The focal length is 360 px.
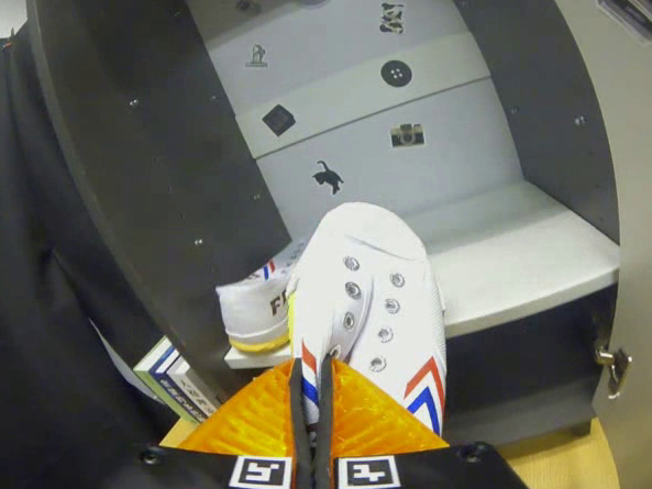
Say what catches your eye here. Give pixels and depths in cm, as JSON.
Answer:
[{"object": "box", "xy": [178, 376], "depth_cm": 38.5}, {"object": "cabinet shelf", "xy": [523, 268], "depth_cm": 25.9}]

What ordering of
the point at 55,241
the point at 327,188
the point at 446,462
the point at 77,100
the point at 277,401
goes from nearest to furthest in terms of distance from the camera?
the point at 446,462 → the point at 277,401 → the point at 77,100 → the point at 327,188 → the point at 55,241

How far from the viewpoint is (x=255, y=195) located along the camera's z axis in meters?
0.45

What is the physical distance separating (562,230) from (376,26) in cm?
35.1

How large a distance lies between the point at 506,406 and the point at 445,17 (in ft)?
1.74

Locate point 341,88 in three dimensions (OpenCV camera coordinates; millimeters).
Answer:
(21, -227, 418)

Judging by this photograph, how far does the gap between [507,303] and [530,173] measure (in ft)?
0.81

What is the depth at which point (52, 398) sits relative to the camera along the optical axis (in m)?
0.59

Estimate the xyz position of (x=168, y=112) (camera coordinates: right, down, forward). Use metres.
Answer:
(-0.157, -0.148, 0.311)

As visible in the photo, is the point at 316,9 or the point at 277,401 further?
the point at 316,9

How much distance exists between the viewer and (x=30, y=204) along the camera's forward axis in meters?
0.65

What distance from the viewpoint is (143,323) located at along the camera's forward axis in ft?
2.46

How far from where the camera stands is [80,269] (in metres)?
0.72

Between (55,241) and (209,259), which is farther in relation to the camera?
(55,241)

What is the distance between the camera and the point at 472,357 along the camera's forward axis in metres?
0.41

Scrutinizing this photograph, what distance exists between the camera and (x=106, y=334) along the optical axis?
0.80 metres

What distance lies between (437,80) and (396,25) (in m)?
0.10

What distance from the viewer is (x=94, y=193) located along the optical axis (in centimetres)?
20.5
